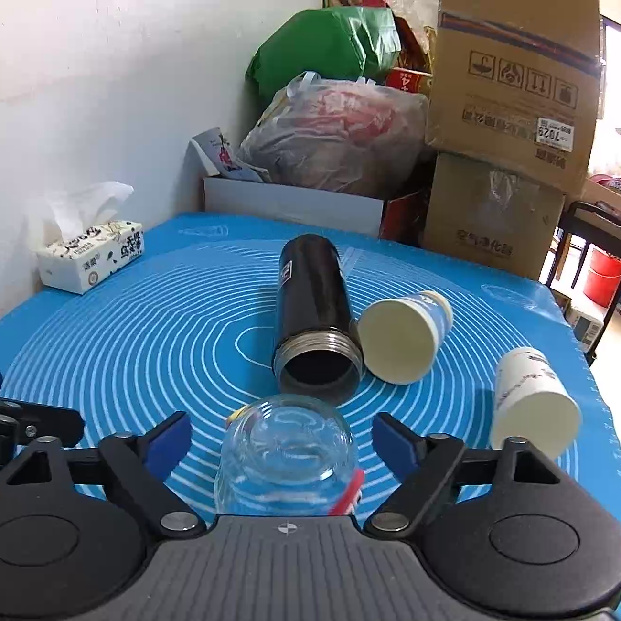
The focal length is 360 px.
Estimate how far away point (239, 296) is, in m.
0.393
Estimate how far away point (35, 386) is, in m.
0.254
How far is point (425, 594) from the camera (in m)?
0.038
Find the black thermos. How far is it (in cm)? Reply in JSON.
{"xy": [313, 315], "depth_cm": 25.0}
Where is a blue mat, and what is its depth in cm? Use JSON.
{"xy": [136, 354], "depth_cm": 30.1}
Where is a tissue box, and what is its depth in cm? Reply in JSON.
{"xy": [90, 261], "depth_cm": 37.8}
